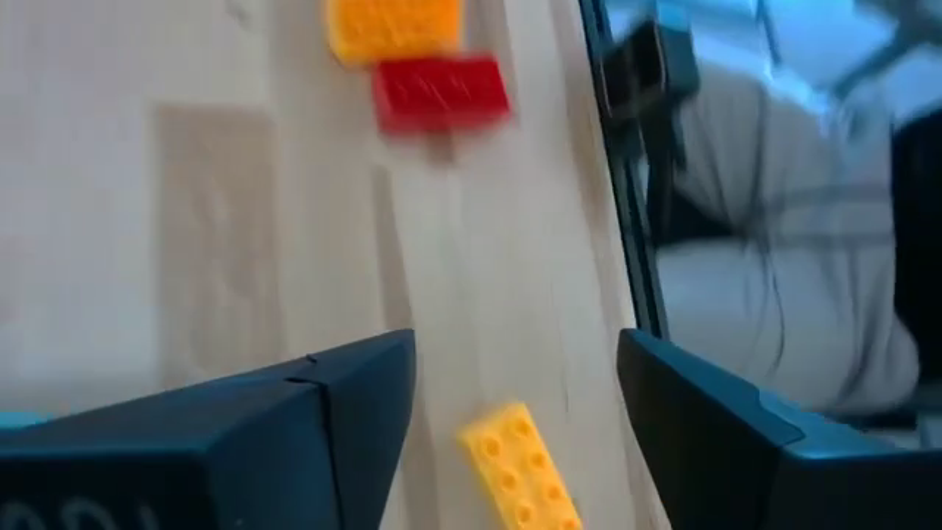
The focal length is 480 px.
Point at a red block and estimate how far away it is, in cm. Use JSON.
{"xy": [436, 94], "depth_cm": 22.8}
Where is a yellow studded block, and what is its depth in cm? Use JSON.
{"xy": [502, 440], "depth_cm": 20.5}
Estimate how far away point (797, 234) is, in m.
0.607
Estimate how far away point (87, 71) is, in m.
0.194
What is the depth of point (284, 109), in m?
0.221
